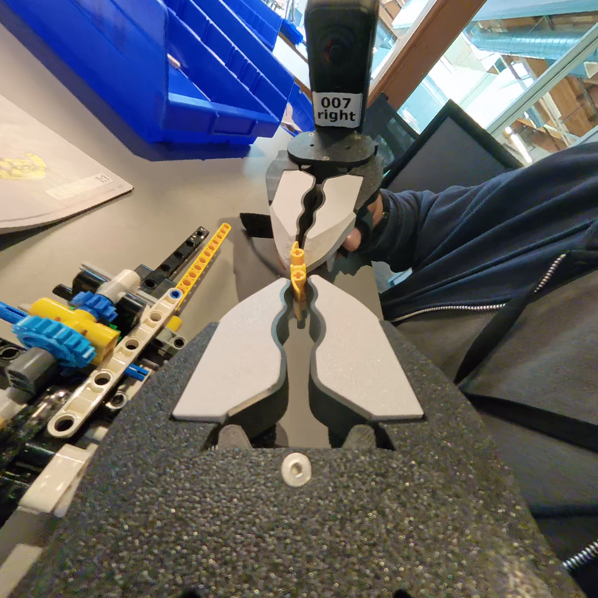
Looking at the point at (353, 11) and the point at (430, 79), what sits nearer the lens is the point at (353, 11).
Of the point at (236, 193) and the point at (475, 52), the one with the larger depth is the point at (475, 52).
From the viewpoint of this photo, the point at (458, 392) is 69 mm away.
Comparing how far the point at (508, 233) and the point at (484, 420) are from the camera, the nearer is the point at (484, 420).
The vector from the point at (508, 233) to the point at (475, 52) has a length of 5625 mm.
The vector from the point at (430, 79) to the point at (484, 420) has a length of 5364 mm.
